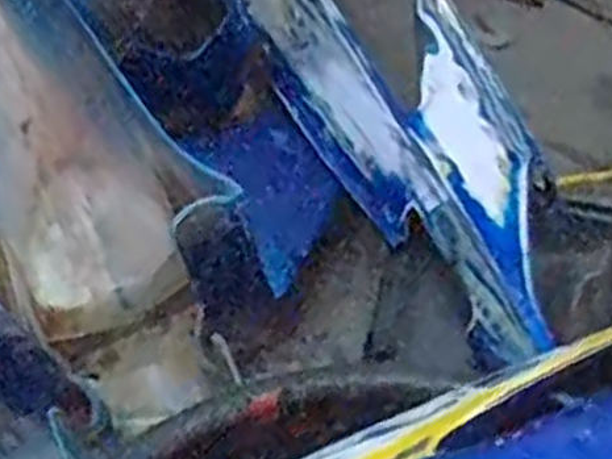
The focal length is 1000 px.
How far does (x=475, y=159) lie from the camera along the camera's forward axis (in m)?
0.744

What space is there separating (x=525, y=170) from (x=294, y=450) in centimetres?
35.0

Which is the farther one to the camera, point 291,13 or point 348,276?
point 291,13

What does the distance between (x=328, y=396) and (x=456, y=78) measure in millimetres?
406

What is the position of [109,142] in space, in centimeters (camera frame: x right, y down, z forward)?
(-14.9, -6.6, 76.1)

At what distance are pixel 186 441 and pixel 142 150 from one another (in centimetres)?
34.8

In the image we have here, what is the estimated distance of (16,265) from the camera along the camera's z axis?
0.730 metres

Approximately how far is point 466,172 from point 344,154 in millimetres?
129

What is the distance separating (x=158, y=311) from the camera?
743mm

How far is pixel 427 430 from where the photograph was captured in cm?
38.2

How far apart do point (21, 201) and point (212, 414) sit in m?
0.348

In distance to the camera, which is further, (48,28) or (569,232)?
(569,232)

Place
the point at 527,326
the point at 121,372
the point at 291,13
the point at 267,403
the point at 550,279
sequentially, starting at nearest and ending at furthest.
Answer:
the point at 267,403 < the point at 527,326 < the point at 121,372 < the point at 550,279 < the point at 291,13

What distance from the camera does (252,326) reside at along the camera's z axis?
2.200 ft

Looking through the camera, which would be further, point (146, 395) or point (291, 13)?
point (291, 13)

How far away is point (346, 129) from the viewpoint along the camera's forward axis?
834 millimetres

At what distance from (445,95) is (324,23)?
16.3 centimetres

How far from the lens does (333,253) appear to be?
821 millimetres

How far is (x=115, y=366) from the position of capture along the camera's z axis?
2.397 feet

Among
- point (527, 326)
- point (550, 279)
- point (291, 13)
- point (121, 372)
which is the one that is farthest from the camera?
point (291, 13)

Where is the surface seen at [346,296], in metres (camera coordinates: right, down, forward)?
(0.033, 0.055, 0.812)

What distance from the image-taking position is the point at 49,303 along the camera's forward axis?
733 mm

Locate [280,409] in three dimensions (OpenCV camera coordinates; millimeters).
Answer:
(-12, 85, 468)
